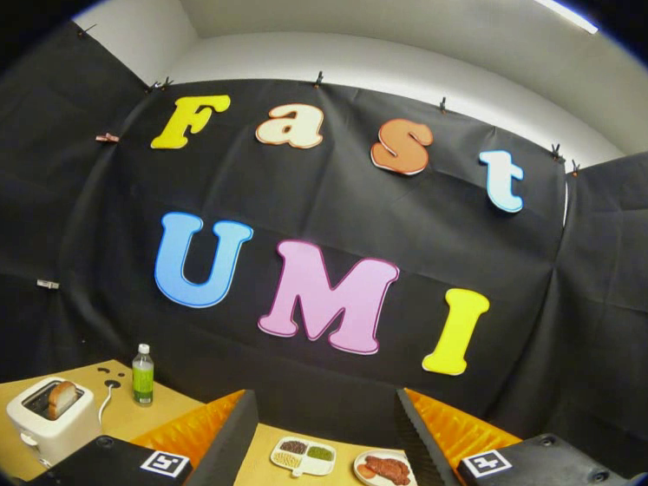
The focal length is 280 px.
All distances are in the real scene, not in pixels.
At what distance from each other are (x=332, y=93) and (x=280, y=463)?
1.366m

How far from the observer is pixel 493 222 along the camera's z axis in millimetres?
828

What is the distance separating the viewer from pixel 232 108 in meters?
0.989

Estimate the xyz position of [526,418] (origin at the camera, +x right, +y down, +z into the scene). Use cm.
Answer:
(69.6, 65.0, 59.5)

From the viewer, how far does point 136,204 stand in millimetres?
904

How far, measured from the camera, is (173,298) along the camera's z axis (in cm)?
80.9

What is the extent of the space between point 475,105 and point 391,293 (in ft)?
3.526

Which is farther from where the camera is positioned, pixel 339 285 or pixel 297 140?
pixel 297 140

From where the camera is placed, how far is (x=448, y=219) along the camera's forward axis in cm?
83.8

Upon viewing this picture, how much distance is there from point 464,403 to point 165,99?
1.892 metres

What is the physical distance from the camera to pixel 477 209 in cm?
84.0

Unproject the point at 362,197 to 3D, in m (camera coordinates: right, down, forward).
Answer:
(0.116, -0.163, 0.863)

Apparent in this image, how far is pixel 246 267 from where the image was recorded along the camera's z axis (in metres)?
0.822

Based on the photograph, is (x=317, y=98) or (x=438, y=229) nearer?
(x=438, y=229)

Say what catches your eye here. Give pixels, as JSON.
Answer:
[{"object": "toaster", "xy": [49, 423]}]

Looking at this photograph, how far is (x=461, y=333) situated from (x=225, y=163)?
1.004 meters

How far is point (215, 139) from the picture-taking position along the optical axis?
951 millimetres

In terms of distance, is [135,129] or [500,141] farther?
[135,129]
